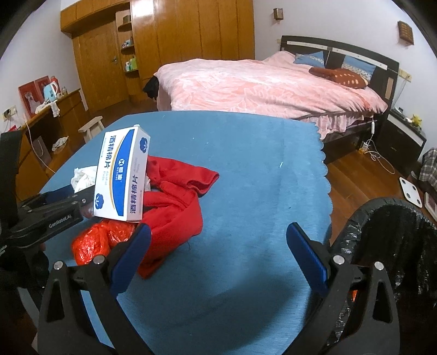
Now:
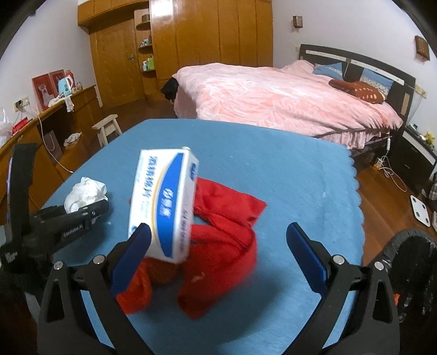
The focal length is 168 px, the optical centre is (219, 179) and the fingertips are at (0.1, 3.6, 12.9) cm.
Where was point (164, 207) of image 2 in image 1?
[118, 173]
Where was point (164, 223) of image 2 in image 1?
[118, 187]
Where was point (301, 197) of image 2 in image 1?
[257, 168]
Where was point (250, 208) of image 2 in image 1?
[202, 177]
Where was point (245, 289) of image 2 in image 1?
[192, 250]
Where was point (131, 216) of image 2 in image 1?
[95, 186]
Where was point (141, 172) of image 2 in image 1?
[104, 149]
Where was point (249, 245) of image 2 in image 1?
[189, 204]
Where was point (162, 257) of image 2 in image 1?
[116, 216]
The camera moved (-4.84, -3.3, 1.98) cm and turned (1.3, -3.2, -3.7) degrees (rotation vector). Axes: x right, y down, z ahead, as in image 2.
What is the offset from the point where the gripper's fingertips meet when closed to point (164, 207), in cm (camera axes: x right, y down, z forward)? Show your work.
Match in image 1: (118, 173)
Lens distortion: noticeable, but triangulation still works here
Corrected for the turn = (118, 173) rotated by (-1.3, 3.2, 3.7) degrees = (131, 171)
Shift in y = 171 - 207 = -36 px
Pixels from centre = 171 - 179 = -8 px
Depth = (focal length * move down - pixels from centre * move ahead) / shift = (168 * (-3.3) - (-8) * 1.98) / (-36) = (-554.4 - (-15.84)) / (-36) = -538.56 / (-36) = 15.0 cm
Right of the camera: about -5.2 cm
Down from the camera: about 2.6 cm
From the fingertips = (right, down, depth) - fingertips = (-5.2, 2.6, 15.0) - (0.1, 3.6, 12.9) = (-5.3, -1.0, 2.1) cm
Would the fingertips close on that exact spot? no
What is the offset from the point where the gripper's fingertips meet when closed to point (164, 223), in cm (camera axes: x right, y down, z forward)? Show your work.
Match in image 1: (118, 187)
Lens distortion: noticeable, but triangulation still works here
Corrected for the turn = (118, 187) rotated by (-1.3, 3.2, 3.7) degrees = (130, 184)
Shift in y = 184 - 223 = -39 px
Pixels from centre = 184 - 179 = 5 px
Depth = (focal length * move down - pixels from centre * move ahead) / shift = (168 * (-3.3) - 5 * 1.98) / (-39) = (-554.4 - 9.9) / (-39) = -564.3 / (-39) = 14.5 cm
Right of the camera: about -5.0 cm
Down from the camera: about 4.1 cm
From the fingertips = (right, down, depth) - fingertips = (-5.0, 4.1, 14.5) - (0.1, 3.6, 12.9) = (-5.1, 0.5, 1.6) cm
Would the fingertips close on that exact spot? no
